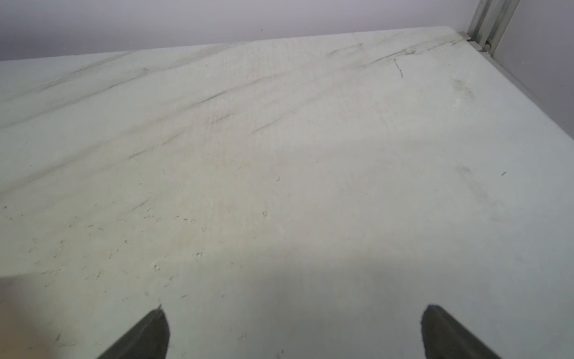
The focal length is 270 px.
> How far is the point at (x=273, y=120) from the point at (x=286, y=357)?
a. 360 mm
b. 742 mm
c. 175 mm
c
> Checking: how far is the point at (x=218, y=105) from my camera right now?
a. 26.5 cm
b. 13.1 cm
a
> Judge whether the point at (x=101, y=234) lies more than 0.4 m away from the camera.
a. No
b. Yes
a
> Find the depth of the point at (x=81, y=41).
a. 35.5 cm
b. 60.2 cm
a
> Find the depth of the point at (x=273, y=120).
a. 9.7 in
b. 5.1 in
a
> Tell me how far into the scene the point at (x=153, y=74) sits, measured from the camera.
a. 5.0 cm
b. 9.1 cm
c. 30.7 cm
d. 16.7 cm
c
